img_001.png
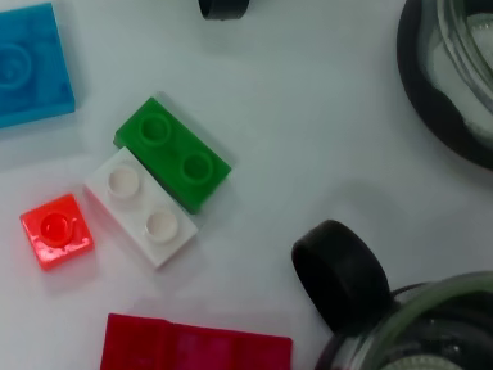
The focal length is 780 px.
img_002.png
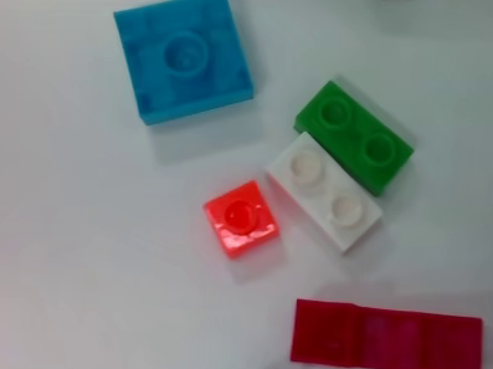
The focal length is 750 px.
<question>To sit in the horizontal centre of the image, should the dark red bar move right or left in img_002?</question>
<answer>left</answer>
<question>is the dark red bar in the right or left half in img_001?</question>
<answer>left</answer>
